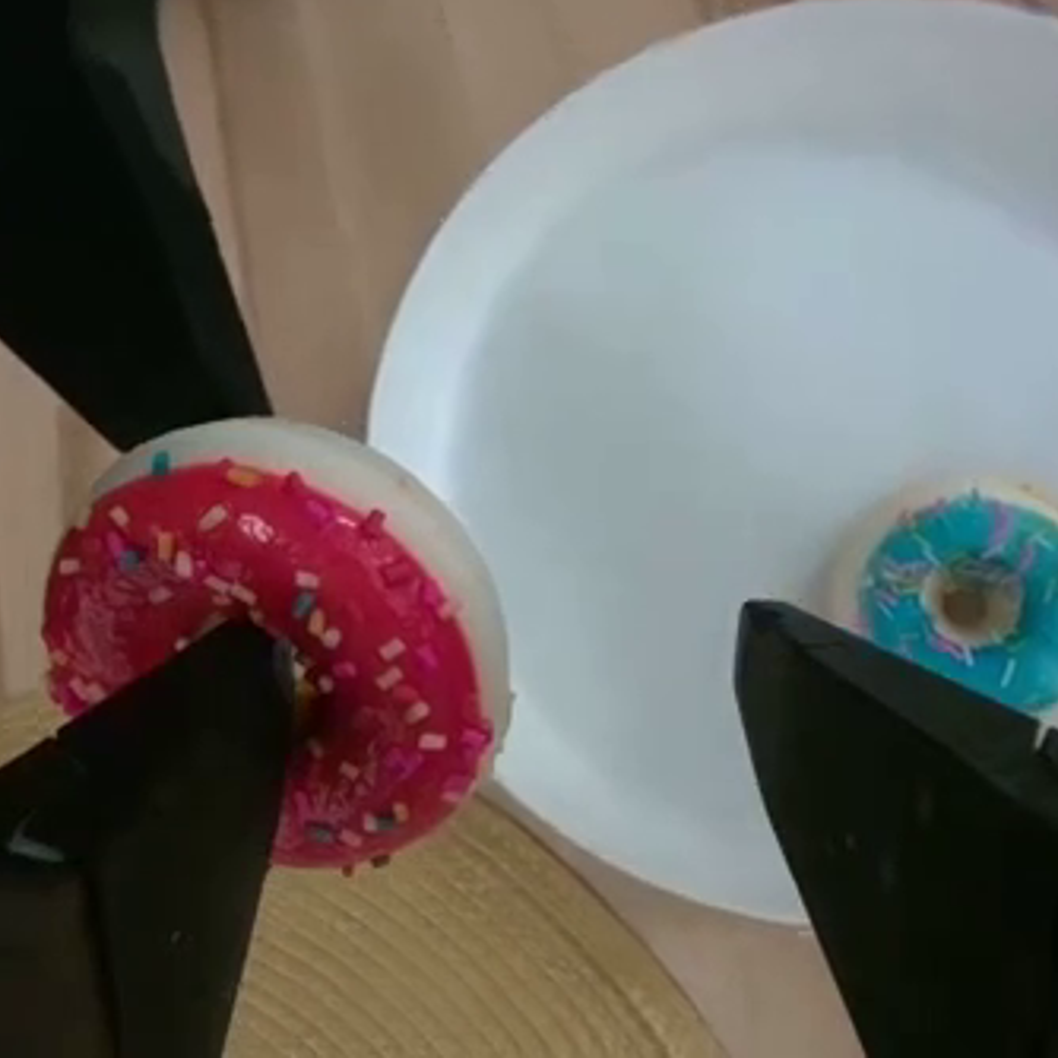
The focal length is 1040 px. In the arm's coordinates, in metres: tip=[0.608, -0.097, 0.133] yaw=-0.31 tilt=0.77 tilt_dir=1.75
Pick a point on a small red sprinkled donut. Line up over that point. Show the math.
Small red sprinkled donut: at (258, 521)
Going straight down, the gripper lands at: (536, 657)
Offset right in the image ≈ -0.015 m
Offset up in the image ≈ 0.009 m
Image right, in the arm's axes = (cos(yaw), sin(yaw)) = (cos(-0.31), sin(-0.31)) = (0.952, -0.305)
Image up, in the arm's axes = (-sin(yaw), cos(yaw)) = (0.305, 0.952)
Move = offset right × image right + offset up × image up = -0.015 × (0.952, -0.305) + 0.009 × (0.305, 0.952) = (-0.012, 0.013) m
New position = tip + move = (0.608, -0.097) + (-0.012, 0.013) = (0.596, -0.084) m
Distance to move = √((-0.012)² + 0.013²) = 0.018 m
Already lined up (within 0.02 m)? 0.018 < 0.02, so yes
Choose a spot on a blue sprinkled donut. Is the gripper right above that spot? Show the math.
Blue sprinkled donut: at (974, 581)
Going straight down, the gripper lands at: (536, 657)
Offset right in the image ≈ 0.049 m
Offset up in the image ≈ 0.026 m
Image right, in the arm's axes = (cos(yaw), sin(yaw)) = (cos(-0.31), sin(-0.31)) = (0.952, -0.305)
Image up, in the arm's axes = (-sin(yaw), cos(yaw)) = (0.305, 0.952)
Move = offset right × image right + offset up × image up = 0.049 × (0.952, -0.305) + 0.026 × (0.305, 0.952) = (0.055, 0.010) m
New position = tip + move = (0.608, -0.097) + (0.055, 0.010) = (0.663, -0.087) m
Distance to move = √(0.055² + 0.010²) = 0.056 m
Lined up (within 0.02 m)? 0.056 ≥ 0.02, so no
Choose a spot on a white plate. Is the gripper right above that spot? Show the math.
White plate: at (891, 248)
Going straight down, the gripper lands at: (536, 657)
Offset right in the image ≈ 0.044 m
Offset up in the image ≈ 0.105 m
Image right, in the arm's axes = (cos(yaw), sin(yaw)) = (cos(-0.31), sin(-0.31)) = (0.952, -0.305)
Image up, in the arm's axes = (-sin(yaw), cos(yaw)) = (0.305, 0.952)
Move = offset right × image right + offset up × image up = 0.044 × (0.952, -0.305) + 0.105 × (0.305, 0.952) = (0.074, 0.087) m
New position = tip + move = (0.608, -0.097) + (0.074, 0.087) = (0.682, -0.010) m
Distance to move = √(0.074² + 0.087²) = 0.114 m
Lined up (within 0.02 m)? 0.114 ≥ 0.02, so no
